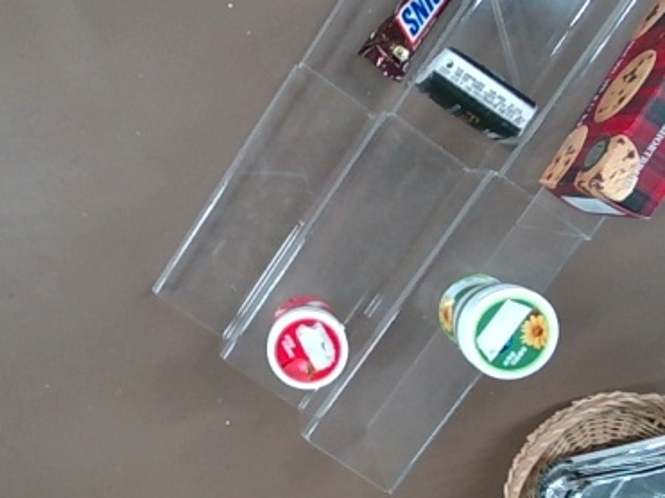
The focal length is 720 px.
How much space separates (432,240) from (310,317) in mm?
202

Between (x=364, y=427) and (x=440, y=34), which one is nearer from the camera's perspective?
(x=440, y=34)

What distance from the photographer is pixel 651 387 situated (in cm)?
62.9

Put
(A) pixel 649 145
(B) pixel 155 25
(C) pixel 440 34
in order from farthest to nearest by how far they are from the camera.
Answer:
1. (B) pixel 155 25
2. (C) pixel 440 34
3. (A) pixel 649 145

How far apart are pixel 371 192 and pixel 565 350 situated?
0.21 meters

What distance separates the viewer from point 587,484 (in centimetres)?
56.8

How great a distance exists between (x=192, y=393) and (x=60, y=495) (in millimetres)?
155

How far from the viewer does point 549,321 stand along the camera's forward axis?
39.8 cm

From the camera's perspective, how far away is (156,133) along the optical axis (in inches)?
23.03

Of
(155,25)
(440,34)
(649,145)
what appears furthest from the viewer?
(155,25)

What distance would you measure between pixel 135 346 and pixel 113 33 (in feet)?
0.84

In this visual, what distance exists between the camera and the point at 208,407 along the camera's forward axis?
60.6 centimetres

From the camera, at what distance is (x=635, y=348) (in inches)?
24.58

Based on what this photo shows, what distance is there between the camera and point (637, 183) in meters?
0.45

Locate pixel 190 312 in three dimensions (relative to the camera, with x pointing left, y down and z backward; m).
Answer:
(0.121, 0.054, -0.602)

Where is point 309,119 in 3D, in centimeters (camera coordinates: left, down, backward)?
(2.0, -10.6, -59.3)

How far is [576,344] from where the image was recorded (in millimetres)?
620

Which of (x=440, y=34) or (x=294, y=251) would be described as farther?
(x=294, y=251)

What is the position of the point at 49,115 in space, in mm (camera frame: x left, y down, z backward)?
(231, -109, -579)

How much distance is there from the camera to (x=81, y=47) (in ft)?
1.89

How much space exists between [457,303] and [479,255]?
66mm

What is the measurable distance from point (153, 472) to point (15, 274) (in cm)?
20.9

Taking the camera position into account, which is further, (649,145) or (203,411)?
(203,411)
